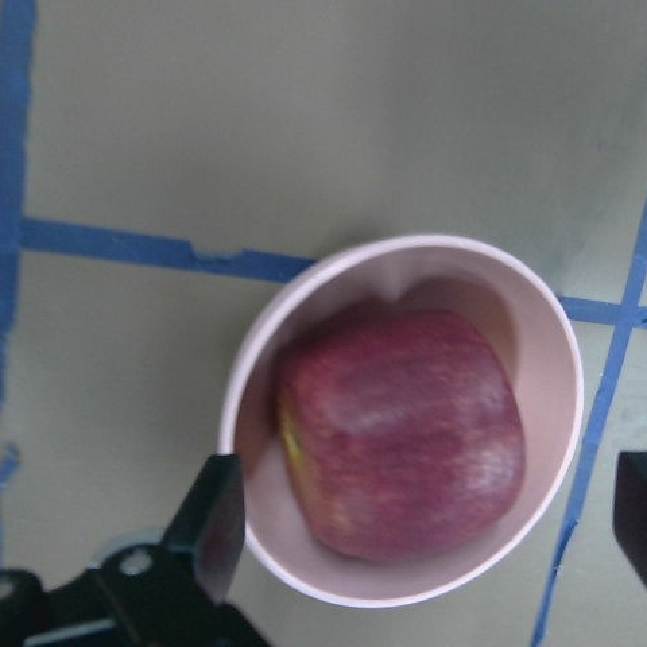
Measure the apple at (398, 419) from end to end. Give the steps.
Actual size ≈ 7.7 cm
Opposite edges: (374, 319), (430, 553)
Apparent size = √((430 − 374)² + (553 − 319)²) = 241 px
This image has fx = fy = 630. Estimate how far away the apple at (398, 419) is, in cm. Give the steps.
Distance from the camera = focal length × actual size ÷ apparent size = 630 × 7.7 ÷ 241 = 20.1 cm
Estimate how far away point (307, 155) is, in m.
0.213
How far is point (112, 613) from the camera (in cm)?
8.8
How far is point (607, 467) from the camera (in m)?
0.302
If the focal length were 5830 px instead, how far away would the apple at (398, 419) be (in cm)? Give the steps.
Distance from the camera = focal length × actual size ÷ apparent size = 5830 × 7.7 ÷ 241 = 186.3 cm
